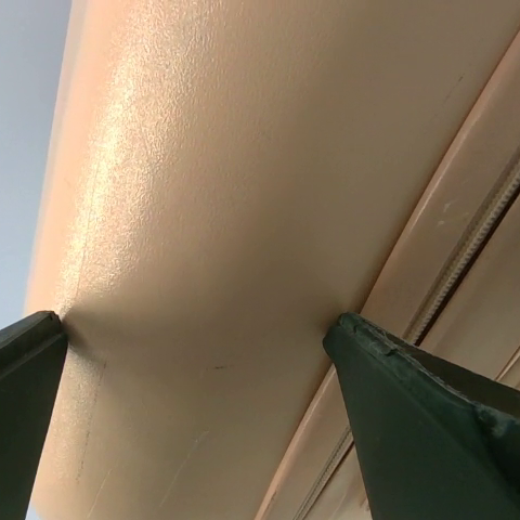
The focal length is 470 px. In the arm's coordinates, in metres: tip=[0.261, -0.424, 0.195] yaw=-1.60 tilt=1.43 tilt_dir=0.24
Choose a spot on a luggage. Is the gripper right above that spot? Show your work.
Luggage: at (224, 163)
Spot straight below the gripper: (199, 319)
Offset right in the picture ≈ 0.036 m
Offset up in the picture ≈ 0.034 m
Picture right, in the arm's axes = (cos(yaw), sin(yaw)) = (cos(-1.60), sin(-1.60)) = (-0.029, -1.000)
Picture up, in the arm's axes = (-sin(yaw), cos(yaw)) = (1.000, -0.029)
Move = offset right · picture right + offset up · picture up = 0.036 · (-0.029, -1.000) + 0.034 · (1.000, -0.029) = (0.033, -0.037) m
Goal = tip + move = (0.261, -0.424) + (0.033, -0.037) = (0.294, -0.461) m
Length of the move = √(0.033² + (-0.037)²) = 0.050 m
Lined up (within 0.02 m)? 0.050 ≥ 0.02, so no
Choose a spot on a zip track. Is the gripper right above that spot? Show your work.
Zip track: at (507, 184)
Spot straight below the gripper: (199, 319)
Offset right in the picture ≈ 0.062 m
Offset up in the picture ≈ 0.038 m
Picture right, in the arm's axes = (cos(yaw), sin(yaw)) = (cos(-1.60), sin(-1.60)) = (-0.029, -1.000)
Picture up, in the arm's axes = (-sin(yaw), cos(yaw)) = (1.000, -0.029)
Move = offset right · picture right + offset up · picture up = 0.062 · (-0.029, -1.000) + 0.038 · (1.000, -0.029) = (0.036, -0.063) m
Goal = tip + move = (0.261, -0.424) + (0.036, -0.063) = (0.297, -0.487) m
Length of the move = √(0.036² + (-0.063)²) = 0.073 m
Lined up (within 0.02 m)? 0.073 ≥ 0.02, so no
